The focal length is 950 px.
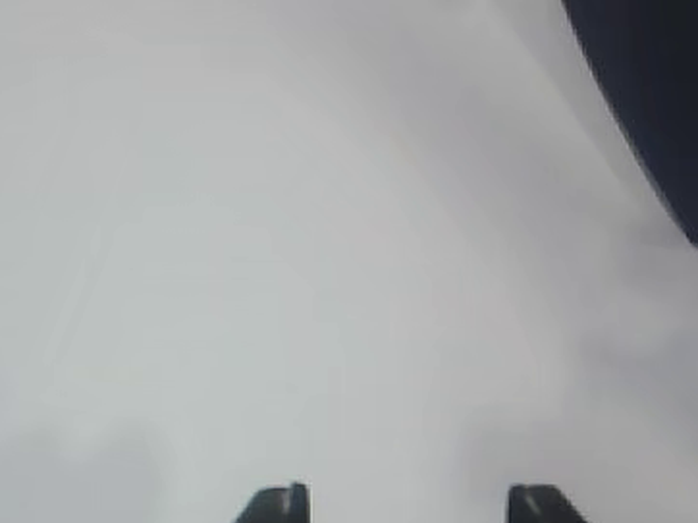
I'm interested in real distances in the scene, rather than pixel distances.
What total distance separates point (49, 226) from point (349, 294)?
0.116 metres

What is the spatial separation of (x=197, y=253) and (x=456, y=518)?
0.136 meters

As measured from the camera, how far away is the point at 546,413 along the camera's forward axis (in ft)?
0.969

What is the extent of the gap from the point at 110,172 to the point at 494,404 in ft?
0.578

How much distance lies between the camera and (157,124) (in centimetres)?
39.0

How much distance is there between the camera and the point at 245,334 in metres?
0.321

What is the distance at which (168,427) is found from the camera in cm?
29.9

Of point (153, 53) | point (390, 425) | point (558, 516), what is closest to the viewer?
point (558, 516)

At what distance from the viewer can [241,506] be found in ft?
0.921

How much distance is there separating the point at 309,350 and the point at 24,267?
110 mm

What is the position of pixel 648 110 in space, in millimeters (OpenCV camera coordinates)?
(110, -55, 348)

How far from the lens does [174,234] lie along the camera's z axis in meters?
0.352

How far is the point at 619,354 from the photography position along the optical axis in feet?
1.012

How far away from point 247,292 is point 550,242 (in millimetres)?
110

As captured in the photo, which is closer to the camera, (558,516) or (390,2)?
(558,516)

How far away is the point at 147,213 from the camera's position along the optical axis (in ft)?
1.176

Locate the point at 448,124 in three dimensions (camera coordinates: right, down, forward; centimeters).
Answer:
(4.0, -5.5, 38.2)

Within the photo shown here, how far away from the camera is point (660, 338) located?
31.2cm

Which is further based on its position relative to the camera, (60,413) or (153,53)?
(153,53)

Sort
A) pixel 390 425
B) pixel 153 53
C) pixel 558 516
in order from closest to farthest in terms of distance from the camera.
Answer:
pixel 558 516 < pixel 390 425 < pixel 153 53

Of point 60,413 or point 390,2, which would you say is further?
point 390,2

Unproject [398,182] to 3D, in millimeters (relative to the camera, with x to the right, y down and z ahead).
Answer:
(19, -30, 363)

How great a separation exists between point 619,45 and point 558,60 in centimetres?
4.5
